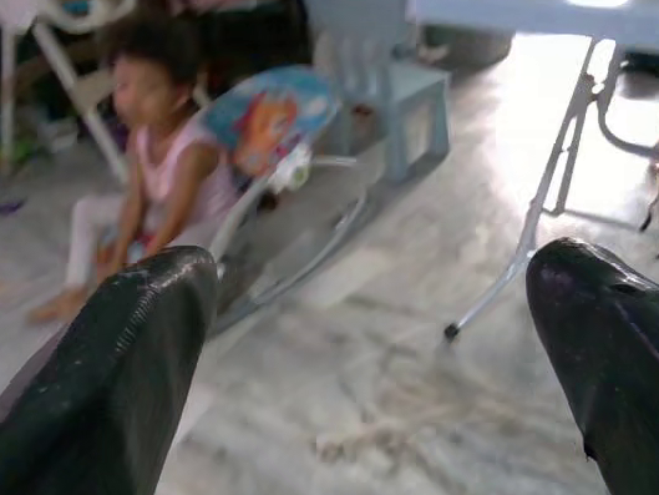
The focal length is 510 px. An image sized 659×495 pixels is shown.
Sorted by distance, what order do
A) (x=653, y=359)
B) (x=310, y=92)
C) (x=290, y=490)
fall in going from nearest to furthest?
(x=653, y=359) < (x=290, y=490) < (x=310, y=92)

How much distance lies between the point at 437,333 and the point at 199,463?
598 mm

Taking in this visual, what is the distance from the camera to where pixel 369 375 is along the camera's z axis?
1137 millimetres

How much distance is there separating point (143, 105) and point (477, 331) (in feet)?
2.976

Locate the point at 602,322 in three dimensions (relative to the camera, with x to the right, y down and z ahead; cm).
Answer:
(4.1, 1.1, 7.5)

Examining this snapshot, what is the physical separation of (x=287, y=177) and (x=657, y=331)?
1.148 meters

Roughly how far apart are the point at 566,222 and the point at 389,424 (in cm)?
84.8

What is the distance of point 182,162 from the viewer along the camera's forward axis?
1.132 meters

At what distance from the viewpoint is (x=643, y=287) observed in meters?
0.075

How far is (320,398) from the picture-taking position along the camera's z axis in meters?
1.096

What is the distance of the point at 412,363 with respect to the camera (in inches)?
45.56

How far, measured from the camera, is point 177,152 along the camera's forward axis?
1.137 metres

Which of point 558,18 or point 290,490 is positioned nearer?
point 558,18

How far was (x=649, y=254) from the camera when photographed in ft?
4.485

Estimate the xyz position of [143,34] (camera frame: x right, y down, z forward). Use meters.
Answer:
(-0.366, -0.421, 1.003)

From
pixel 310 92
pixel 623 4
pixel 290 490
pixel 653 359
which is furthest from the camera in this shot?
pixel 310 92

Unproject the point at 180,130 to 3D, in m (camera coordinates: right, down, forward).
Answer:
(-0.333, -0.262, 1.138)

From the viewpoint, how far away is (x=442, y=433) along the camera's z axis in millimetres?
1029

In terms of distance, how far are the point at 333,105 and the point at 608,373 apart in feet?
4.234

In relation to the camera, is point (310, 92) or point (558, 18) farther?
point (310, 92)

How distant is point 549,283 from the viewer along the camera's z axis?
95 mm

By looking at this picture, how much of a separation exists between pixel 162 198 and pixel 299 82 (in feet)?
1.618

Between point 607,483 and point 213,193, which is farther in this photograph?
point 213,193
